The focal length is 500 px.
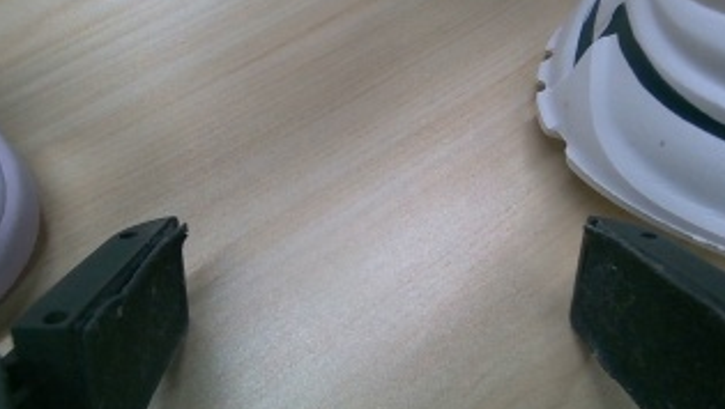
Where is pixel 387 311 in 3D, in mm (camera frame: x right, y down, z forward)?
(5, 22, 105)

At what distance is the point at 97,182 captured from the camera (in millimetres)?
117

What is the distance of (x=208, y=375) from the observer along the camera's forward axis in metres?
0.096

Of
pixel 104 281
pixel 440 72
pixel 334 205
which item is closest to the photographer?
pixel 104 281

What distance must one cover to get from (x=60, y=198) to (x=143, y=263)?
0.189ft

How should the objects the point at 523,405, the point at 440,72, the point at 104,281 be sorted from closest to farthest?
the point at 104,281
the point at 523,405
the point at 440,72

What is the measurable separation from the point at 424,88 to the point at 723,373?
0.094 meters

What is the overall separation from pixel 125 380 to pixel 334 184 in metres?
0.067

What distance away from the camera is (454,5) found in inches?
6.07

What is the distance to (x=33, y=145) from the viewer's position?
121mm

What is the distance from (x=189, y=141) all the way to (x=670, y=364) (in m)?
0.109

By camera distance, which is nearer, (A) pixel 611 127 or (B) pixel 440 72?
(A) pixel 611 127

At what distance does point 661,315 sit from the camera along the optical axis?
7.3 cm

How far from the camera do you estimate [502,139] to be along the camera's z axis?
5.09 inches

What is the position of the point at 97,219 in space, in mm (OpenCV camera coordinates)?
(-61, 3, 112)

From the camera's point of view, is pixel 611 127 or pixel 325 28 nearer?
pixel 611 127

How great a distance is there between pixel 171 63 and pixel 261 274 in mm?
70

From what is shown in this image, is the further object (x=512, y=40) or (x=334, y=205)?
(x=512, y=40)

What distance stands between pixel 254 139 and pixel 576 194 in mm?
80

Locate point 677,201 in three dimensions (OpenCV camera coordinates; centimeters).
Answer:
(6.8, -0.1, 11.1)

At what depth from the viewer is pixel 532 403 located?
0.319 feet

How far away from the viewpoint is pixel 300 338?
10.1 centimetres

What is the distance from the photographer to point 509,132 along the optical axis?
131 millimetres
